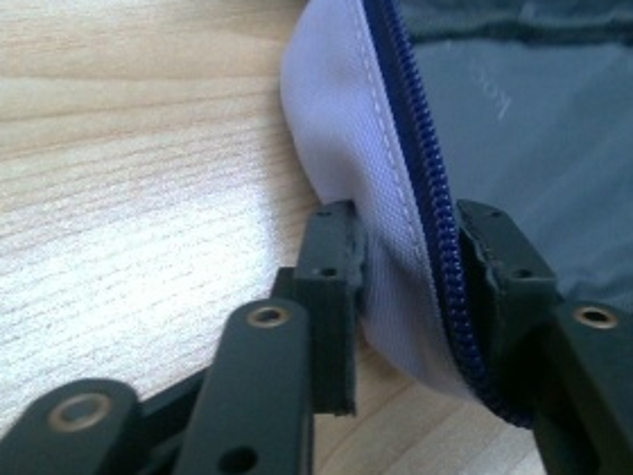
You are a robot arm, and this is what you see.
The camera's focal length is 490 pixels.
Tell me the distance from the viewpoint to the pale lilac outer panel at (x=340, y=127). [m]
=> 0.095 m.
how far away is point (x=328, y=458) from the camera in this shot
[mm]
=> 104 mm.
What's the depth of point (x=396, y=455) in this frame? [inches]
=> 4.2 in.
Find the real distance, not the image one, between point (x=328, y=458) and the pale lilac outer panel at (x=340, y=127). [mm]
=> 69 mm.
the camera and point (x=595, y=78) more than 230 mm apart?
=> Nope.
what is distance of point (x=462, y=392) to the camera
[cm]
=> 8.3 cm.
